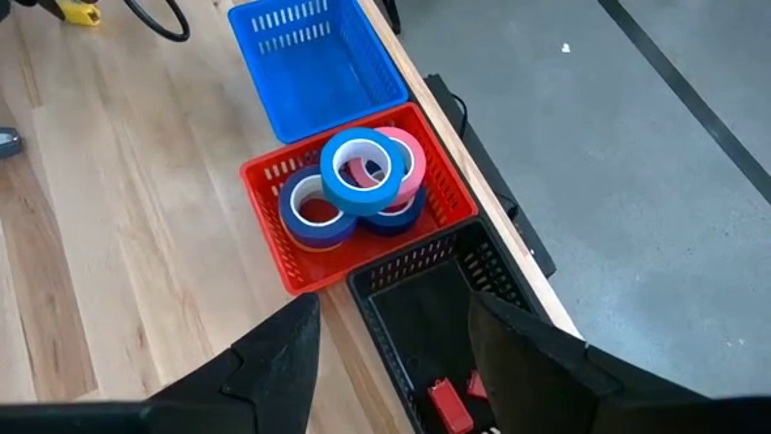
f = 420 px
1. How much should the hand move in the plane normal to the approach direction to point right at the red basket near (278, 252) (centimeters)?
Left: 7.1 centimeters, down: 6.5 centimeters.
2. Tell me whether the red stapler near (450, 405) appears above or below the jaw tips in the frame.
Below.
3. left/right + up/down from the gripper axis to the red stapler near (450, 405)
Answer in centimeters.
Right: 5.4 centimeters, down: 16.8 centimeters.
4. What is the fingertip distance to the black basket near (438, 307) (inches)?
9.6 inches.
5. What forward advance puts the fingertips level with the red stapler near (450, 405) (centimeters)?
14.7 centimeters.
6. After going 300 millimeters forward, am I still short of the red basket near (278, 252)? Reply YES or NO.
NO.
